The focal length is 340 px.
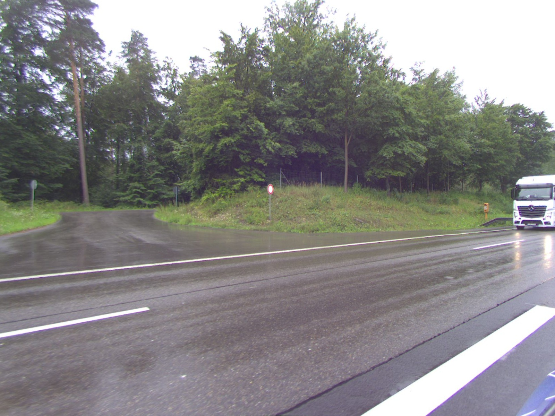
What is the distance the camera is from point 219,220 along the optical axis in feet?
71.4

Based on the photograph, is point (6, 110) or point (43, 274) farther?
point (6, 110)

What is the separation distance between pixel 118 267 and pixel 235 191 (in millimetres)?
18702

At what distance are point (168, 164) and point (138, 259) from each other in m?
44.0

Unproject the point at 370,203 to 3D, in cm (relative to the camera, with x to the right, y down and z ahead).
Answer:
(684, -33, 2519)

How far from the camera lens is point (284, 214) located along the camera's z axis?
2135 centimetres

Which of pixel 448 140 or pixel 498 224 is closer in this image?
pixel 498 224

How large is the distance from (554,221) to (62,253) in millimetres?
28707

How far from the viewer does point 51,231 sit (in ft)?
53.2

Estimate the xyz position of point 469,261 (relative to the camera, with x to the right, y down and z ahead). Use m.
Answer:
(5.31, 1.41, 9.43)

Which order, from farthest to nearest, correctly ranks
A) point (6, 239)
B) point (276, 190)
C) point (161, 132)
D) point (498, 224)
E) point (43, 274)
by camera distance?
point (161, 132) > point (498, 224) > point (276, 190) > point (6, 239) > point (43, 274)

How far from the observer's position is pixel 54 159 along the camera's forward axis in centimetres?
4539

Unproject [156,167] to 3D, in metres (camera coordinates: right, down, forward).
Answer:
(-17.35, -5.54, 49.51)

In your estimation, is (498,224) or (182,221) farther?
(498,224)

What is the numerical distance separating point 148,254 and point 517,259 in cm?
1066

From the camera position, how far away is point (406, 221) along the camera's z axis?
955 inches

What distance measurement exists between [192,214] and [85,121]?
132ft

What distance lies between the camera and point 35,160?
1700 inches

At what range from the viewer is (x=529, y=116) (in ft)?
164

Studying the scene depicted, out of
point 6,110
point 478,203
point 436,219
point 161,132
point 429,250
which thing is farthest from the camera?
point 161,132

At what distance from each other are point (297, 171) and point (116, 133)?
31368 millimetres

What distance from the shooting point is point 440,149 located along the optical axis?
33025 mm

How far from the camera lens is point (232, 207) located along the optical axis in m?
23.6
